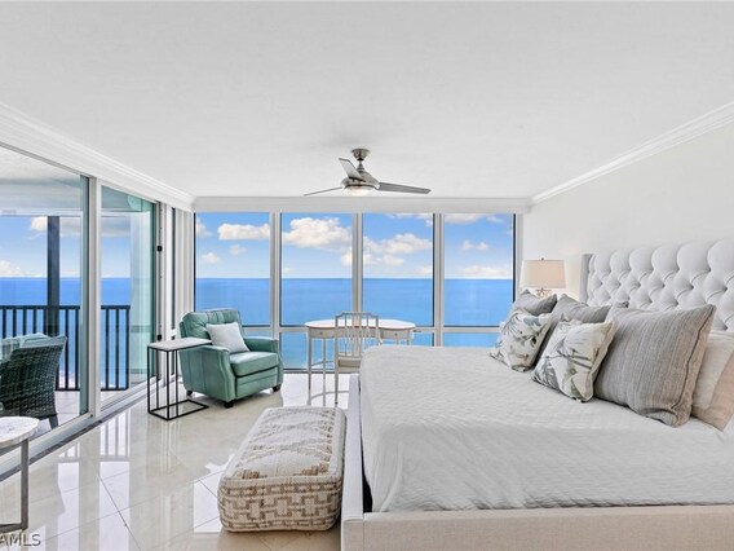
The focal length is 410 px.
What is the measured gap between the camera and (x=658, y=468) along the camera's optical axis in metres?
1.70

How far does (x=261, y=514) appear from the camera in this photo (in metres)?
2.04

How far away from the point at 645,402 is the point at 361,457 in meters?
1.40

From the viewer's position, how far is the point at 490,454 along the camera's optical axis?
169 cm

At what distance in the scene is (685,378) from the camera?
185 cm

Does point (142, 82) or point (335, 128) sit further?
point (335, 128)

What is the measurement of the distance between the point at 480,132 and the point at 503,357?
5.29 ft

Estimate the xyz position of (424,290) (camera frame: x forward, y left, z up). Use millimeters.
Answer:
(5722, -804, -209)

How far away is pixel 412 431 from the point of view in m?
1.72

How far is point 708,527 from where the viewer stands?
1664 mm

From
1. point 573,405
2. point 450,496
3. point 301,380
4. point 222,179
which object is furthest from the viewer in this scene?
point 301,380

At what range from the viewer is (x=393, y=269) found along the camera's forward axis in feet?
18.8

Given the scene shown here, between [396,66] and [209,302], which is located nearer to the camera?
[396,66]

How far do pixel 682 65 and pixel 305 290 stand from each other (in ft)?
15.2

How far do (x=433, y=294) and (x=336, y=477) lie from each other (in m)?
3.85

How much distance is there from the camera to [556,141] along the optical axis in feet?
9.94

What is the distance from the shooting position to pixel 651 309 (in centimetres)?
281

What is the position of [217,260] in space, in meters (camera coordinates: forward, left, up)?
(5.66, 2.09, 0.21)

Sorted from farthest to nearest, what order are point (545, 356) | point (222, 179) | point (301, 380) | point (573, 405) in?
1. point (301, 380)
2. point (222, 179)
3. point (545, 356)
4. point (573, 405)

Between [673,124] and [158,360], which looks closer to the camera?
[673,124]

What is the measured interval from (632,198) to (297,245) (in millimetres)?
3939

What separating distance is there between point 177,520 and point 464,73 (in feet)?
9.10

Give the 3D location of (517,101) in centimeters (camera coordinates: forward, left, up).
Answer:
(233, -86, 99)
